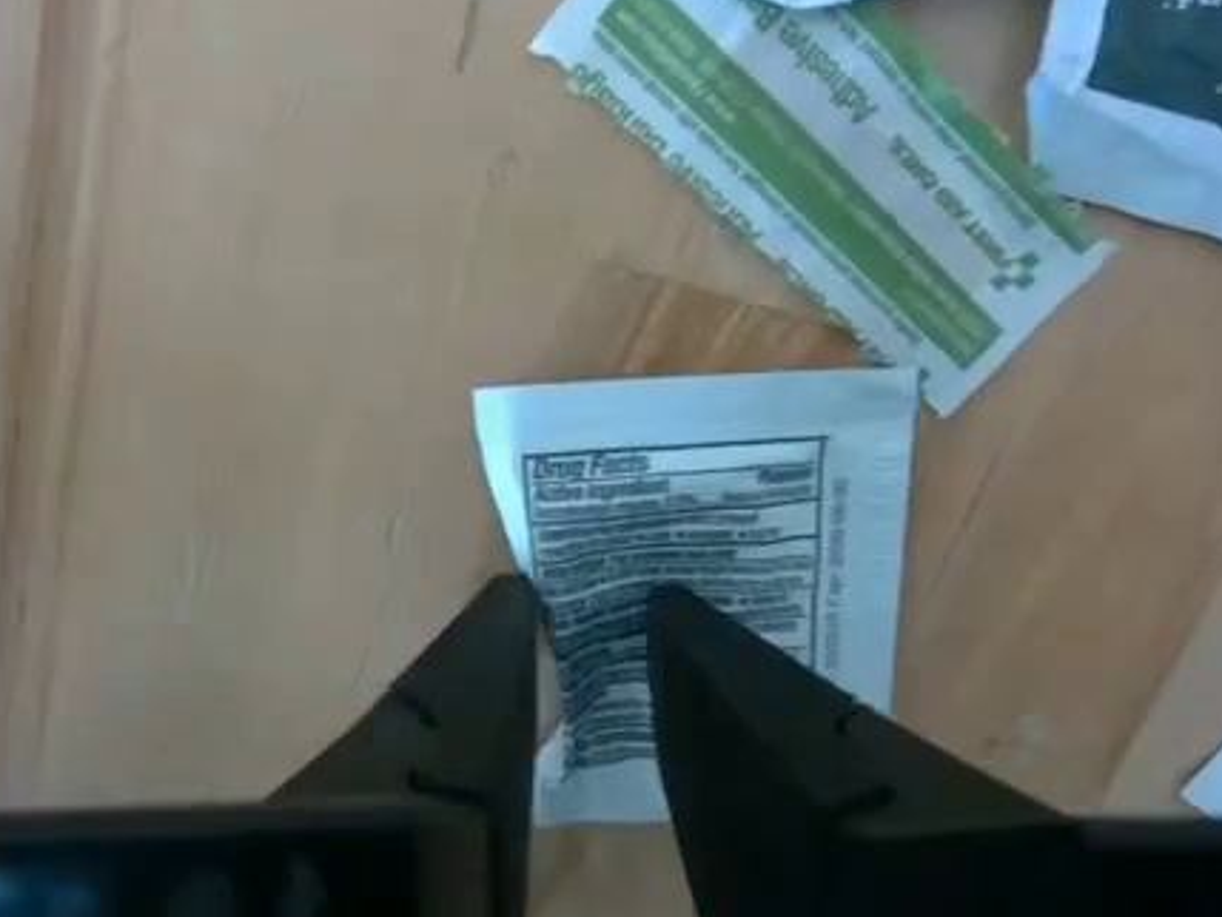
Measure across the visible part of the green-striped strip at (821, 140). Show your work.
Physical span ~ 2.3 cm
Edges: (741, 231), (902, 51)
Span in the image = sqrt((902 - 741)**2 + (231 - 51)**2) = 241 px
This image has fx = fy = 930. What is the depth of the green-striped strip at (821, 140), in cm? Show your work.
Depth = focal length * physical span / span in the image = 930 * 2.3 / 241 = 8.9 cm
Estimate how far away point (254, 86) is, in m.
0.09
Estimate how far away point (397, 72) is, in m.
0.09
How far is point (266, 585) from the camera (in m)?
0.11
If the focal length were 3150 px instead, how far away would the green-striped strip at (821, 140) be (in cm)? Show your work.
Depth = focal length * physical span / span in the image = 3150 * 2.3 / 241 = 30.1 cm
